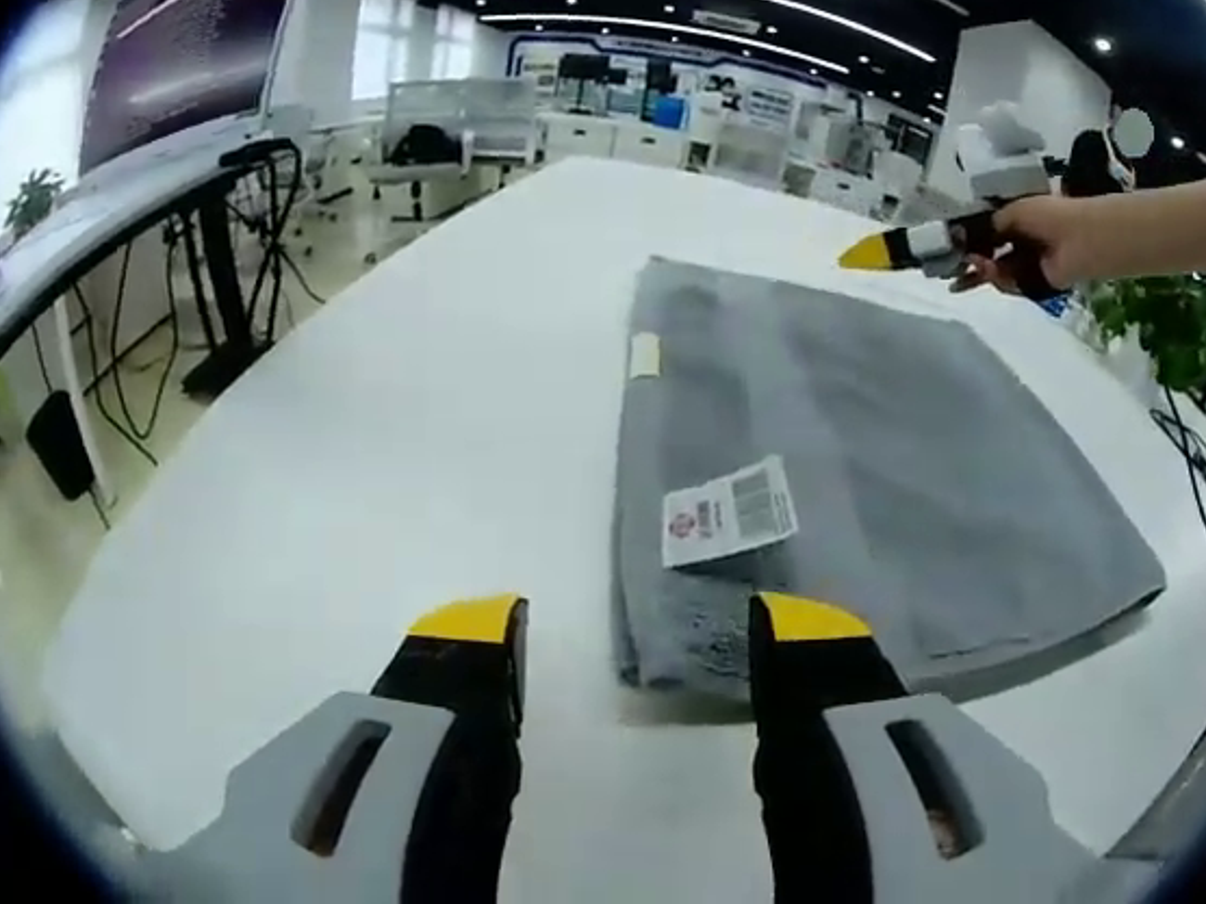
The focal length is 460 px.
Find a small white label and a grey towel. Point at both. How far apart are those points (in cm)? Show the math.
Small white label: at (738, 512), depth ≈ 15.7 cm
Grey towel: at (959, 523), depth ≈ 19.0 cm
Offset across the image ≈ 12.7 cm
Depth offset = 19.0 - 15.7 = 3.3 cm
Distance = √(offset across the image² + depth offset²) = √(12.7² + 3.3²) = 13.1 cm
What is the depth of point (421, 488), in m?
0.16
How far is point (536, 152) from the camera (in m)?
2.41
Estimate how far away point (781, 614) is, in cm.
9.4
